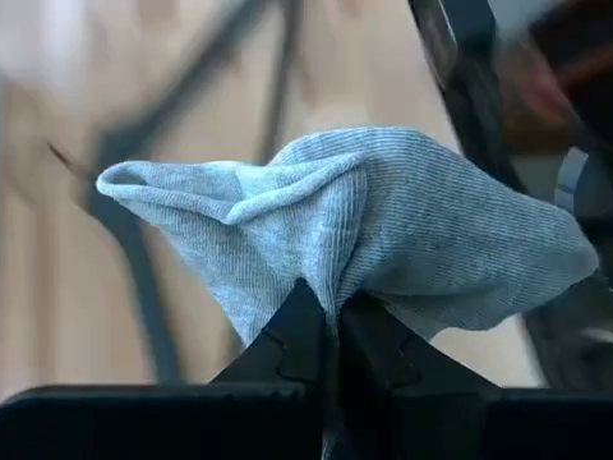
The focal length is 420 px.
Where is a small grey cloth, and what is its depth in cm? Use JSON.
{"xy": [368, 215], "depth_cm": 9.6}
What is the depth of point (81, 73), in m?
0.379
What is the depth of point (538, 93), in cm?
29.3
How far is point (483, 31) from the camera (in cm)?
24.3
